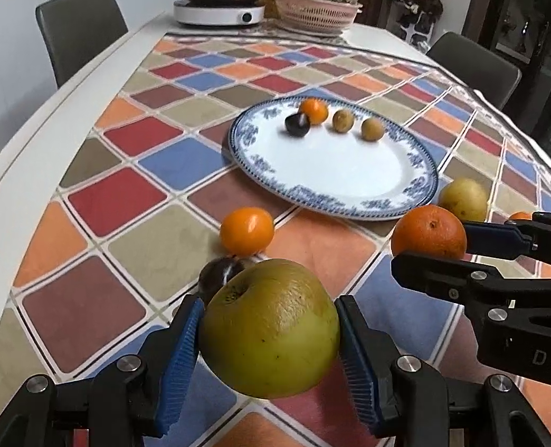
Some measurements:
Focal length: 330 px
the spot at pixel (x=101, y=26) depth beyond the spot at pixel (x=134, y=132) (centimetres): 38.7
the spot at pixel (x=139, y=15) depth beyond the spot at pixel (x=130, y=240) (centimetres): 132.2
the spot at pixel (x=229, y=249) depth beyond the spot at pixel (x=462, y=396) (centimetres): 14.6
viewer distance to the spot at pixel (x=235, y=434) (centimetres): 13.9
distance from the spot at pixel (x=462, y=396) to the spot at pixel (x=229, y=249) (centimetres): 16.8
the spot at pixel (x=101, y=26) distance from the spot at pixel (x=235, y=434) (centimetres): 100.4
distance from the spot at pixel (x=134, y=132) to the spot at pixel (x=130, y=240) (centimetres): 15.8
